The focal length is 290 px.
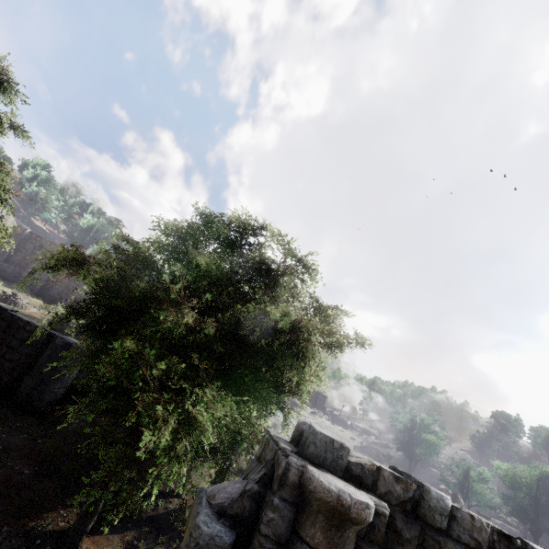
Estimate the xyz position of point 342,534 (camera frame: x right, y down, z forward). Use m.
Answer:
(0.65, 2.50, 2.81)

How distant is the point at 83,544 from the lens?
7879mm

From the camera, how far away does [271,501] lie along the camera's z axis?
3.02m

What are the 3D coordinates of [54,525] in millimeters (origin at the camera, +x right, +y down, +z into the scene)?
(-6083, 6941, 7888)

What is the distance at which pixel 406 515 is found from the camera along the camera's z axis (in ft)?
11.5

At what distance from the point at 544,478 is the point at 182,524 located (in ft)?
185

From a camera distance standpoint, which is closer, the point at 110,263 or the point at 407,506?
the point at 407,506

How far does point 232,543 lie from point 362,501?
1.44 metres

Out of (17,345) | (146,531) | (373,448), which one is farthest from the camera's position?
(373,448)

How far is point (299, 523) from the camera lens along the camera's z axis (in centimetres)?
294

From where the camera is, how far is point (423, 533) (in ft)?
11.4

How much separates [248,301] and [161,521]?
7956 millimetres

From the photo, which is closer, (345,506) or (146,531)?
(345,506)

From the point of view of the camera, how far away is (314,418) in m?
76.7

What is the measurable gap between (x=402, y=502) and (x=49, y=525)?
9895mm

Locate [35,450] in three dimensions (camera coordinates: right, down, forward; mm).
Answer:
(-8626, 6335, 10300)

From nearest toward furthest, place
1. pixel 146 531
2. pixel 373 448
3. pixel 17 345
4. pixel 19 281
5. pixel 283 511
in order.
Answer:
pixel 283 511, pixel 146 531, pixel 17 345, pixel 19 281, pixel 373 448

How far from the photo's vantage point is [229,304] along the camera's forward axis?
32.7 feet

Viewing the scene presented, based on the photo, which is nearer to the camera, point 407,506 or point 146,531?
point 407,506

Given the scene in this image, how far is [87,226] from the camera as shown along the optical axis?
68904 mm

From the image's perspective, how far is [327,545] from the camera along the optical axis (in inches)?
108

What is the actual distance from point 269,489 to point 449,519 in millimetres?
2284

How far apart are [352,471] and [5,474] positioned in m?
11.4
